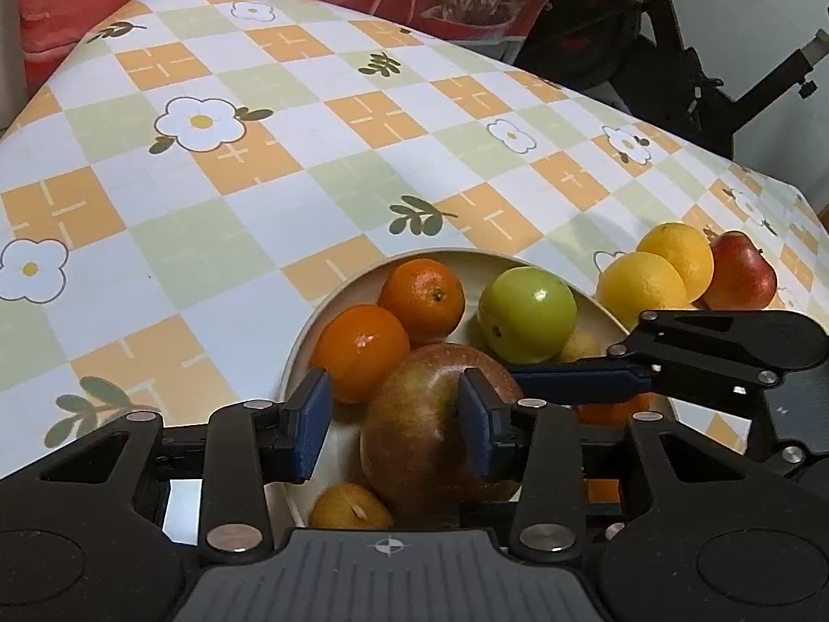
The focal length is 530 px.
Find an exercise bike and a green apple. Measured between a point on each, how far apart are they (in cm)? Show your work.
Exercise bike: at (584, 43), depth: about 131.5 cm
Green apple: at (525, 313), depth: about 22.5 cm
Gap in the image plane: about 77.7 cm
Depth gap = 131.5 - 22.5 = 109.0 cm
Straight-line distance = sqrt(gap in the image plane^2 + depth gap^2) = sqrt(77.7^2 + 109.0^2) = 133.9 cm
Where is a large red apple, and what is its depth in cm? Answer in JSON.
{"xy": [742, 283], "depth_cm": 30.6}
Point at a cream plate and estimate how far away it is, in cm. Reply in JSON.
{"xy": [339, 463], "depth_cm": 18.2}
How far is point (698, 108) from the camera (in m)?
1.13
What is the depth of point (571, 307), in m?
0.23
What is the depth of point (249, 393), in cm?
20.7
